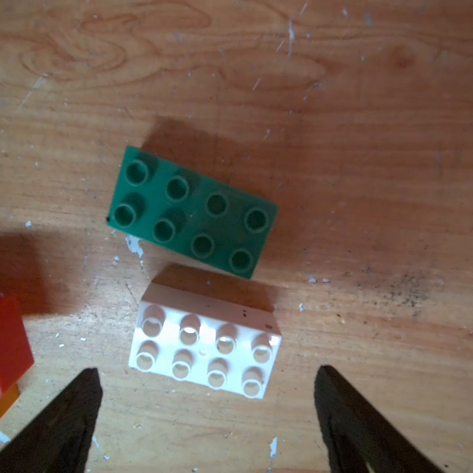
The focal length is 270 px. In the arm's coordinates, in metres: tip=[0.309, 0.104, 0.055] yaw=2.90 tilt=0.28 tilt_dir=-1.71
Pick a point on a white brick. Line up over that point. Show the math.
White brick: pixel (207, 348)
Where the gripper would land: (213, 344)
Error right in the picture ≈ -0.002 m
Error up in the picture ≈ -0.003 m
Picture right, in the arm's axes = (cos(yaw), sin(yaw)) = (cos(2.90), sin(2.90)) = (-0.971, 0.239)
Picture up, in the arm's axes = (-sin(yaw), cos(yaw)) = (-0.239, -0.971)
Move = error right × picture right + error up × picture up = -0.002 × (-0.971, 0.239) + (-0.003) × (-0.239, -0.971) = (0.003, 0.002) m
Goal = tip + move = (0.309, 0.104) + (0.003, 0.002) = (0.312, 0.106) m
Length of the move = √(0.003² + 0.002²) = 0.004 m
Lined up already (within 0.02 m)? 0.004 < 0.02, so yes
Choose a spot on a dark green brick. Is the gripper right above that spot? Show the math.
Dark green brick: pixel (192, 213)
Where the gripper would land: (213, 344)
Error right in the picture ≈ -0.008 m
Error up in the picture ≈ 0.054 m
Picture right, in the arm's axes = (cos(yaw), sin(yaw)) = (cos(2.90), sin(2.90)) = (-0.971, 0.239)
Picture up, in the arm's axes = (-sin(yaw), cos(yaw)) = (-0.239, -0.971)
Move = error right × picture right + error up × picture up = -0.008 × (-0.971, 0.239) + 0.054 × (-0.239, -0.971) = (-0.005, -0.054) m
Goal = tip + move = (0.309, 0.104) + (-0.005, -0.054) = (0.304, 0.050) m
Length of the move = √((-0.005)² + (-0.054)²) = 0.054 m
Lined up (within 0.02 m)? 0.054 ≥ 0.02, so no
